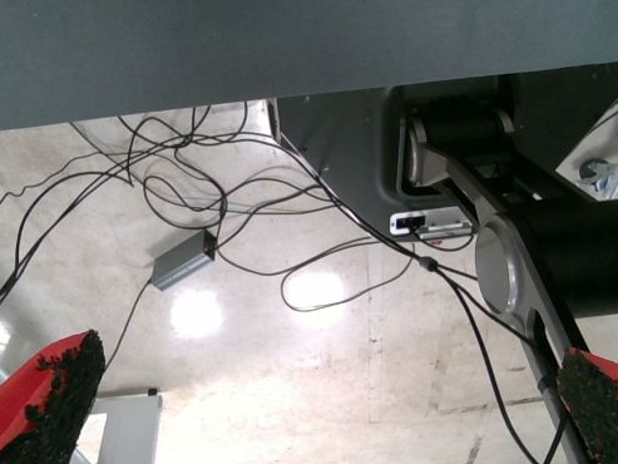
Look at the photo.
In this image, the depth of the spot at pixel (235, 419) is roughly 225.9 centimetres.
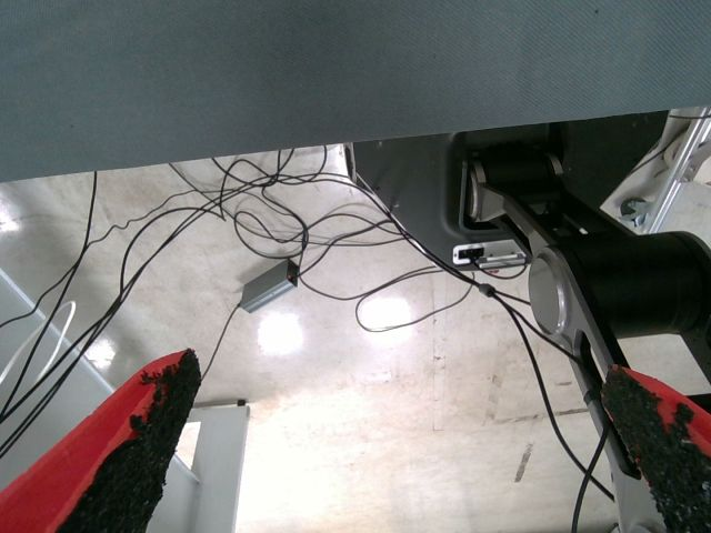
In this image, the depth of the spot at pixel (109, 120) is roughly 17.4 centimetres.
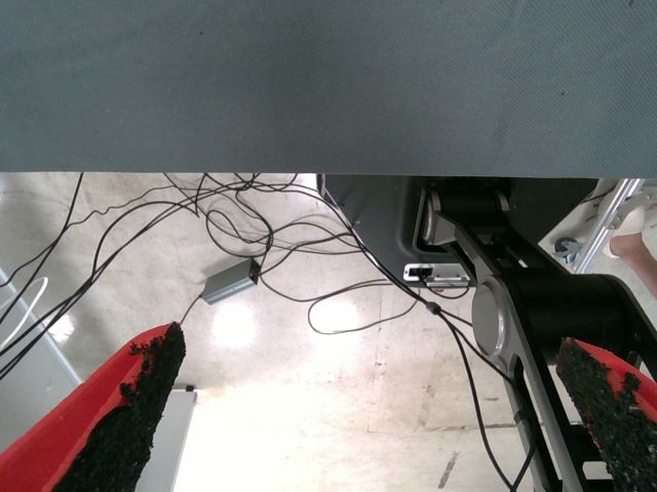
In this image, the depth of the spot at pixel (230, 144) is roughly 18.7 centimetres.
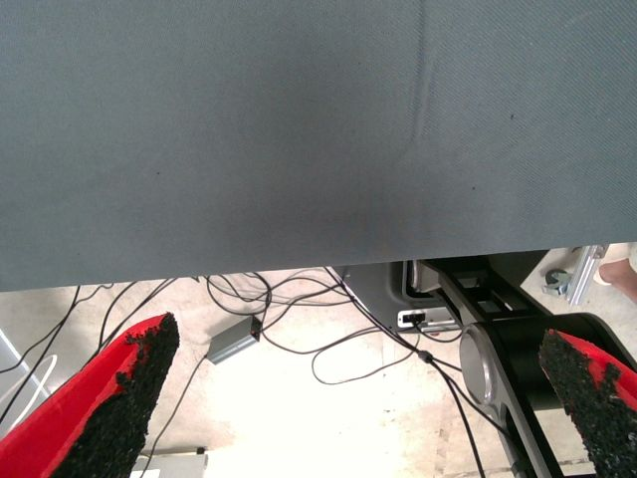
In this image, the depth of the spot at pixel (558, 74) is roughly 17.1 centimetres.
